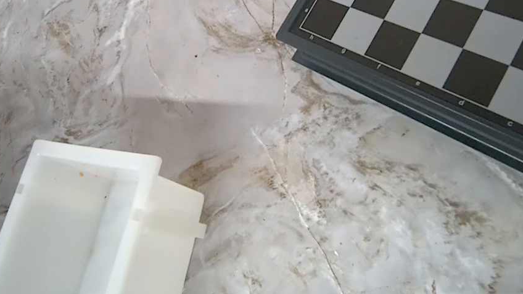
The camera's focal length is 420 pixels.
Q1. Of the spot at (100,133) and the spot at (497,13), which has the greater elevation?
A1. It's the spot at (497,13).

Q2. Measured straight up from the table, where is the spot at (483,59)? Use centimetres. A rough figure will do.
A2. Its height is 4 cm.

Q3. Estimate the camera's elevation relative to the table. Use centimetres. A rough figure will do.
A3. It's 28 cm up.

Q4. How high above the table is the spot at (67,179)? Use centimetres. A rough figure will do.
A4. It's 5 cm up.

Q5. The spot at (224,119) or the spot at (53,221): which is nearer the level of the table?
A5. The spot at (224,119) is lower.

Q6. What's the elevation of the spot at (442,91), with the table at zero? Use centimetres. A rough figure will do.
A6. It's 4 cm up.

